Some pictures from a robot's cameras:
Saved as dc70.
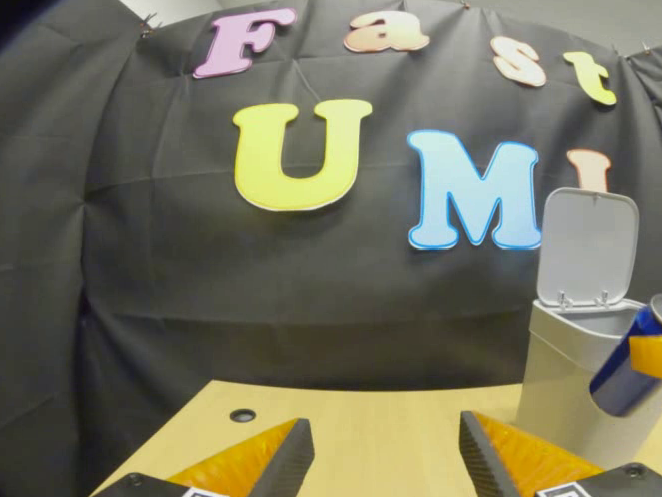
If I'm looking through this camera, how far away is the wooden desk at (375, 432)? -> Roughly 0.535 m.
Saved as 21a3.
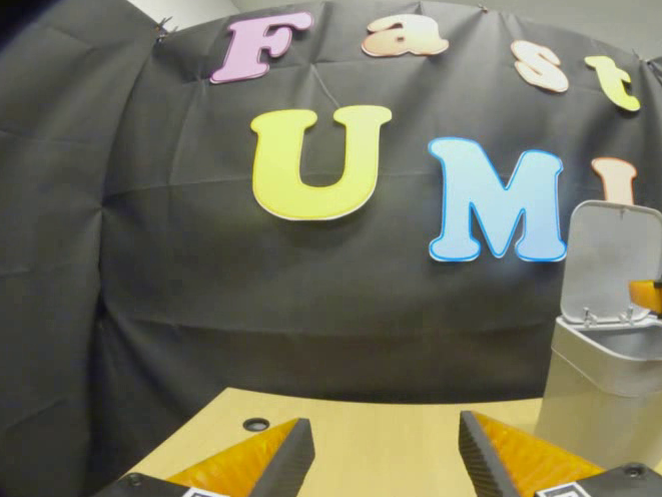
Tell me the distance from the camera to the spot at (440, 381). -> Roughly 0.692 m.
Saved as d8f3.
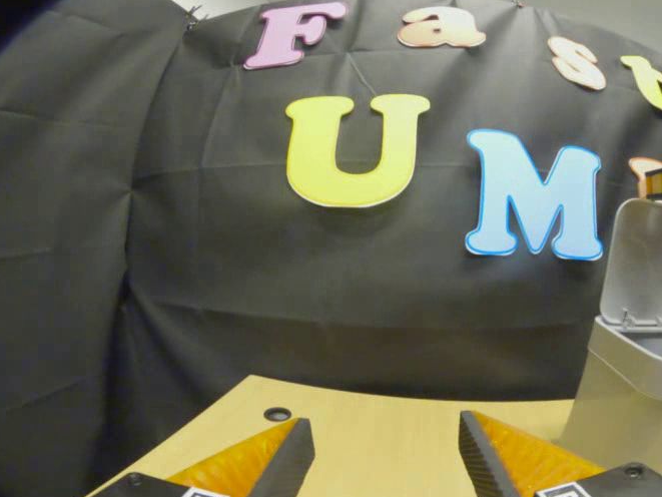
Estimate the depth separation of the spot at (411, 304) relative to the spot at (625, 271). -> Roughly 0.367 m.
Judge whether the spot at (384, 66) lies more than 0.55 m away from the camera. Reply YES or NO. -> YES.
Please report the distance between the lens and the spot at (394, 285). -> Roughly 0.700 m.
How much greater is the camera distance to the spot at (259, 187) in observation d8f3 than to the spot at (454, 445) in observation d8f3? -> Roughly 0.311 m.
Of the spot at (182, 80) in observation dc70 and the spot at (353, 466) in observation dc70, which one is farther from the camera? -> The spot at (182, 80) in observation dc70.
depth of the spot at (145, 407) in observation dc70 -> Roughly 0.797 m.
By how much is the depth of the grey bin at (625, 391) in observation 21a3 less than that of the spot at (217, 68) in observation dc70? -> 0.583 m.
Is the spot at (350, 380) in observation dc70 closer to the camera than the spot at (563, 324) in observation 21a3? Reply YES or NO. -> NO.
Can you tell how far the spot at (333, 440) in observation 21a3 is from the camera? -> Roughly 0.539 m.
